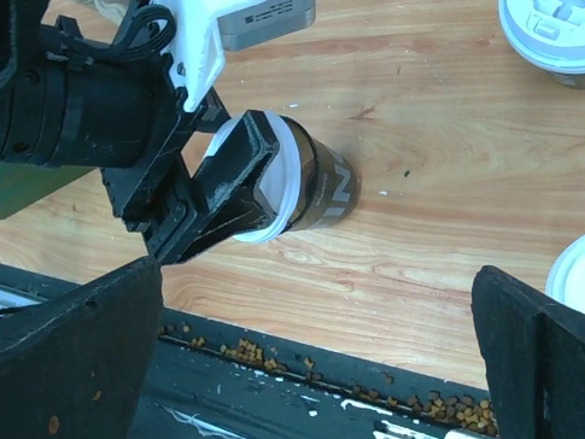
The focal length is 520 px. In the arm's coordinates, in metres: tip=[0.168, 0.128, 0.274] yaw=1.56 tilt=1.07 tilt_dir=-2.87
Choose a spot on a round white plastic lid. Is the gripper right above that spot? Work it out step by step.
Round white plastic lid: at (279, 183)
Spot straight below the gripper: (498, 271)
Gap right in the image: about -0.107 m
Gap up in the image: about 0.056 m
Image right, in the arm's axes = (cos(yaw), sin(yaw)) = (cos(1.56), sin(1.56)) = (0.011, 1.000)
Image up, in the arm's axes = (-sin(yaw), cos(yaw)) = (-1.000, 0.011)
Move = gap right * image right + gap up * image up = -0.107 * (0.011, 1.000) + 0.056 * (-1.000, 0.011) = (-0.057, -0.106) m
Target = tip + move = (0.168, 0.128) + (-0.057, -0.106) = (0.111, 0.022) m
Distance to move = sqrt((-0.057)^2 + (-0.106)^2) = 0.120 m
Lined up (within 0.02 m)? 0.120 >= 0.02, so no
